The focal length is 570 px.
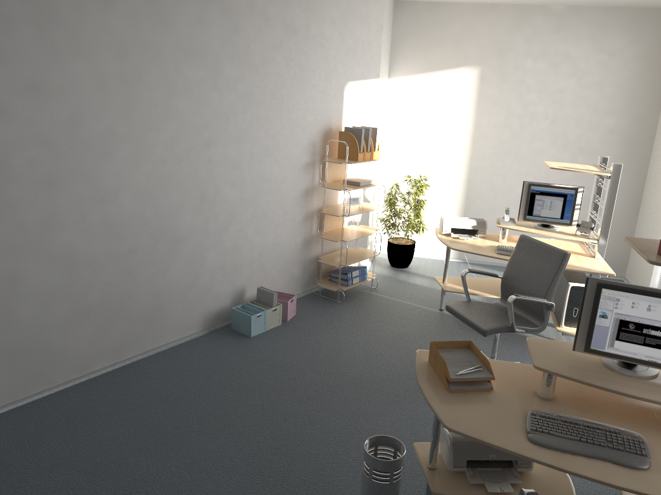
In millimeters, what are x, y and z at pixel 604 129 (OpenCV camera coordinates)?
(3068, -1319, 6409)

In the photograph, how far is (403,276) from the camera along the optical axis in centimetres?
650

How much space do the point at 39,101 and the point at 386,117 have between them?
169 inches

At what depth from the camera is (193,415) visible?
3.68 meters

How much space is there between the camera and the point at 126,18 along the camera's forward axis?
3.69 meters

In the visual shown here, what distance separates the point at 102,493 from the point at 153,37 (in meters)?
2.85

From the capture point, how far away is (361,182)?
5.52 m

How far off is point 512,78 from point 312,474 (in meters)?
5.04

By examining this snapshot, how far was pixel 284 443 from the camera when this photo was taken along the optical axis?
346 cm

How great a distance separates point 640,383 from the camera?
8.41 ft

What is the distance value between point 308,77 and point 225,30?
102cm

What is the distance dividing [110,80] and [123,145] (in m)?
0.43

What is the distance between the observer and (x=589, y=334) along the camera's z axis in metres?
2.69

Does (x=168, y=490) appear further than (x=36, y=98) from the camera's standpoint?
No

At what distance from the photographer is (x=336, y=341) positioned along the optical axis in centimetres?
482

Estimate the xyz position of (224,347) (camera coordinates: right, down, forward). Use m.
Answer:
(-0.85, 0.80, 4.61)

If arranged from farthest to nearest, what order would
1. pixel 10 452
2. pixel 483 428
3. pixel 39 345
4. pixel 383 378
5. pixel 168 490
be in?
pixel 383 378 > pixel 39 345 > pixel 10 452 > pixel 168 490 > pixel 483 428

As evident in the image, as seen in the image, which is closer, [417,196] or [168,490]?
[168,490]

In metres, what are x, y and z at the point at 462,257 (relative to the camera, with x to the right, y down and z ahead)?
(1.65, 0.12, 7.14)

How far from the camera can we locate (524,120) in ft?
21.5

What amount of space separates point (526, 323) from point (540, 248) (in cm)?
56

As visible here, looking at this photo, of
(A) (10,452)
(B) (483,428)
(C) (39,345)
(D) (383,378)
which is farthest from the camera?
(D) (383,378)
